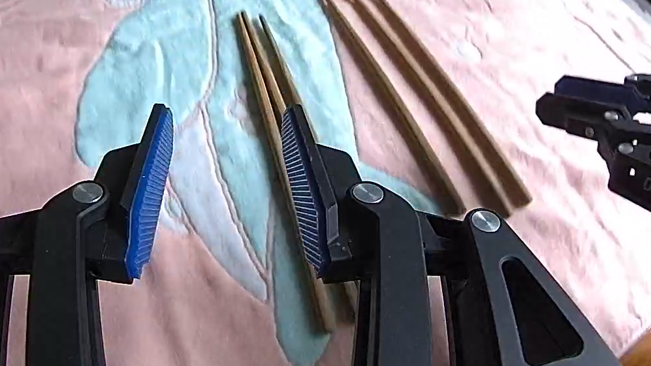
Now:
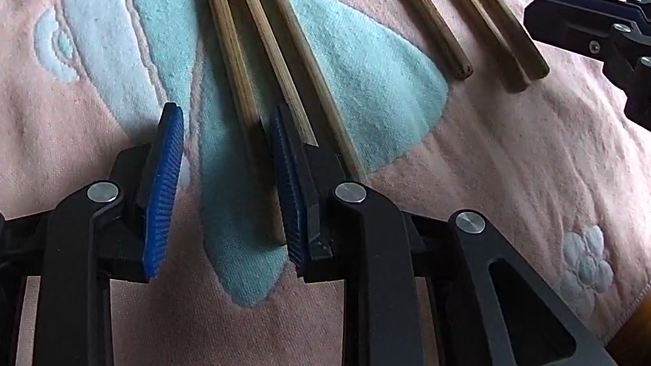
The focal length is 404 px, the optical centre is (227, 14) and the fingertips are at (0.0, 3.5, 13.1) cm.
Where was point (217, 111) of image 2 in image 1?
[284, 251]
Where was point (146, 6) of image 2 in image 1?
[232, 178]
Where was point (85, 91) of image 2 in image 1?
[194, 241]
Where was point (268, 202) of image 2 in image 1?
[320, 307]
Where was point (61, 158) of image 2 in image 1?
[181, 285]
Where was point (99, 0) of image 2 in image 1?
[197, 174]
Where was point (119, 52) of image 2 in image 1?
[216, 213]
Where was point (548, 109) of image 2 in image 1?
[530, 228]
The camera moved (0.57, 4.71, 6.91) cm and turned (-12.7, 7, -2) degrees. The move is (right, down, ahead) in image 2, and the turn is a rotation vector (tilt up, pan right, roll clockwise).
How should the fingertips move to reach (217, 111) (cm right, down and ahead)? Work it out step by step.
Match in image 1: (284, 251)
Lens distortion: too large to triangulate
Estimated depth ~ 13.4 cm
Right of the camera = (x - centre x) * depth / focal length = (217 - 227) * 13.4 / 404 = -0.3 cm
Down from the camera = (y - centre y) * depth / focal length = (111 - 14) * 13.4 / 404 = 3.2 cm
From the fingertips = (right, down, depth) - fingertips = (-0.3, 3.2, 13.4) - (0.0, 3.5, 13.1) = (-0.3, -0.3, 0.3) cm
If I closed now, would that point be between the fingertips? yes
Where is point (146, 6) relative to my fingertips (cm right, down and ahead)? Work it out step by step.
Match in image 1: (232, 178)
Lens distortion: too large to triangulate
Estimated depth ~ 16.1 cm
Right of the camera = (x - centre x) * depth / focal length = (146 - 227) * 16.1 / 404 = -3.2 cm
Down from the camera = (y - centre y) * depth / focal length = (6 - 14) * 16.1 / 404 = -0.3 cm
From the fingertips = (right, down, depth) - fingertips = (-3.2, -0.3, 16.1) - (0.0, 3.5, 13.1) = (-3.2, -3.8, 3.0) cm
If I closed now, would that point be between the fingertips? no
